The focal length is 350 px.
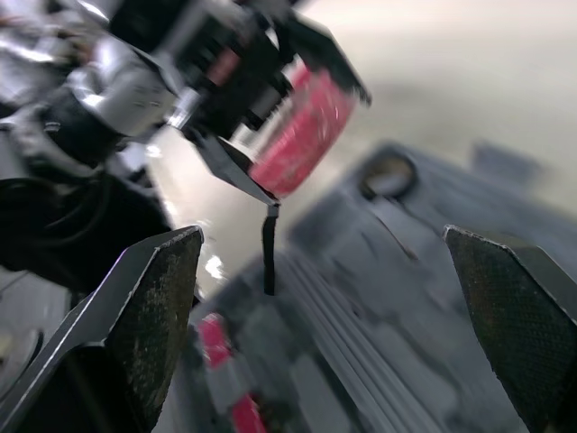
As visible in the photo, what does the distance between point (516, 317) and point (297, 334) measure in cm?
17.7

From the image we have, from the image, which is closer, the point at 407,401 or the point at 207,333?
the point at 407,401

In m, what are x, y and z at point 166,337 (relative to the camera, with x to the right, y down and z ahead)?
(-0.025, 0.025, 0.072)

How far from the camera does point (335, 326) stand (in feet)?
0.700

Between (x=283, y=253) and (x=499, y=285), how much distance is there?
8.39 inches

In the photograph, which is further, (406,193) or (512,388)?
(406,193)

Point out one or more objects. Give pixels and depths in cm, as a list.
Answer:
- black tape roll (389, 179): 25.9 cm

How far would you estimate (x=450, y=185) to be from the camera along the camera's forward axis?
22.7 centimetres

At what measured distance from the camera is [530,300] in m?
0.064

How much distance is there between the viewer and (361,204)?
0.265 meters

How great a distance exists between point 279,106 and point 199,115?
0.162ft

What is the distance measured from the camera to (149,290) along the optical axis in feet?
0.216

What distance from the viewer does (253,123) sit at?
219 mm

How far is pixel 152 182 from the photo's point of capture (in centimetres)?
56.6

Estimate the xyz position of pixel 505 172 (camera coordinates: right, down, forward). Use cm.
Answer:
(12.4, -2.4, 20.0)

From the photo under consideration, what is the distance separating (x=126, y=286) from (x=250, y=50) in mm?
157

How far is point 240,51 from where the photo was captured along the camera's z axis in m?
0.182

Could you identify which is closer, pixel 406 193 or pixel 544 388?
pixel 544 388
